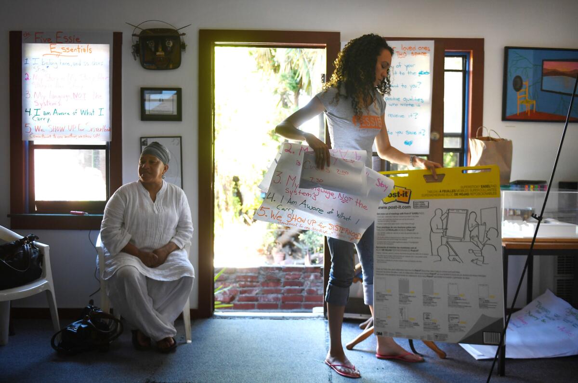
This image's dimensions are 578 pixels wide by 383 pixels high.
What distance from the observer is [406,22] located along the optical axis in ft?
10.5

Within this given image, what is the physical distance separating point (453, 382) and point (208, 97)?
236 cm

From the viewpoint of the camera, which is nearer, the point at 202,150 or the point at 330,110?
the point at 330,110

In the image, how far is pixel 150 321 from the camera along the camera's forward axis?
8.45 feet

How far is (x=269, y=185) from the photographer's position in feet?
6.58

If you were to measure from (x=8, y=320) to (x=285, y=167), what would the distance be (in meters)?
2.12

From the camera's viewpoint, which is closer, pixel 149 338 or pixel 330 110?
pixel 330 110

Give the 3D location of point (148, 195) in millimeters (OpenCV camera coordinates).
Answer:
(-890, 27, 2799)

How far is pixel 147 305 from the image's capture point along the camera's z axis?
2.57 m

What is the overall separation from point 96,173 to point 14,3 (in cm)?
134

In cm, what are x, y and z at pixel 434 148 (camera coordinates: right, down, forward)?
(105, -31, 320)

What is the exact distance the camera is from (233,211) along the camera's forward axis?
20.7 feet

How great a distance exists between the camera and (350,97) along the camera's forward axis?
6.84ft

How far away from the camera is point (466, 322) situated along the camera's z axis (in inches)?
78.5

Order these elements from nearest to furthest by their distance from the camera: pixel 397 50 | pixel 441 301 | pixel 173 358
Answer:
pixel 441 301 → pixel 173 358 → pixel 397 50

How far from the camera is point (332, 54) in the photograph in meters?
3.14

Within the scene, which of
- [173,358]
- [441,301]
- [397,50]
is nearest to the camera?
[441,301]

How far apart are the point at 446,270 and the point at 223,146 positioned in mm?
4679

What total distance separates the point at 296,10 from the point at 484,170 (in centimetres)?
179

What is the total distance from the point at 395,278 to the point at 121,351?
1.67 m

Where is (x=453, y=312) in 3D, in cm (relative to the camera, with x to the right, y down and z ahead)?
(74, 55, 200)

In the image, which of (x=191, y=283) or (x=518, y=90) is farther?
(x=518, y=90)

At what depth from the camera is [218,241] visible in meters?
5.97
